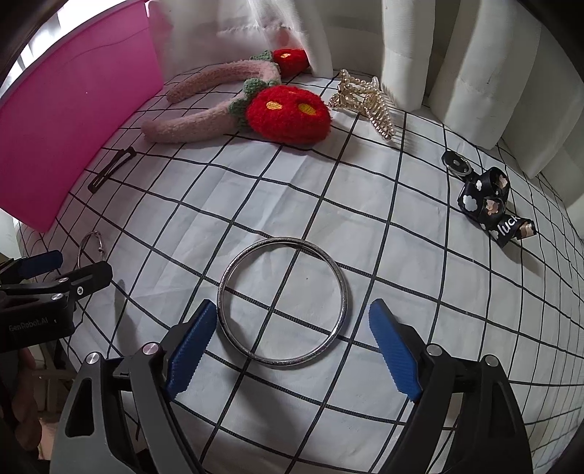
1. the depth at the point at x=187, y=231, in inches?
5.5
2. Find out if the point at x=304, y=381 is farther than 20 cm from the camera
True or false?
False.
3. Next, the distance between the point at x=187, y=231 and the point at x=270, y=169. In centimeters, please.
7.4
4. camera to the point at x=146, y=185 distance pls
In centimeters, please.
16.3
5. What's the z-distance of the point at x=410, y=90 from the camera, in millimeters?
167
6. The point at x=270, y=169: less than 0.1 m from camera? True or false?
False.
